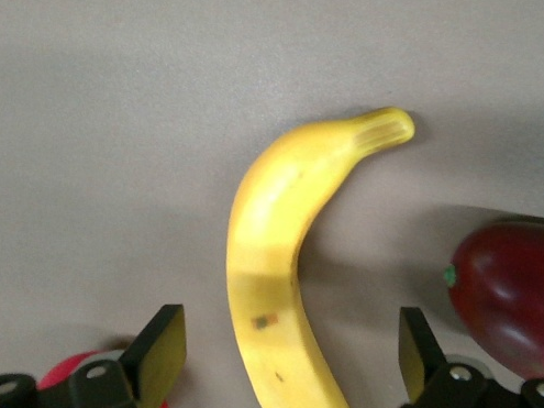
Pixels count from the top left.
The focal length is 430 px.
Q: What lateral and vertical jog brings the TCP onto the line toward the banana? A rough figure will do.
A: 0 centimetres right and 6 centimetres up.
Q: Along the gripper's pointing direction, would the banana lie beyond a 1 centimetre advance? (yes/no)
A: Yes.
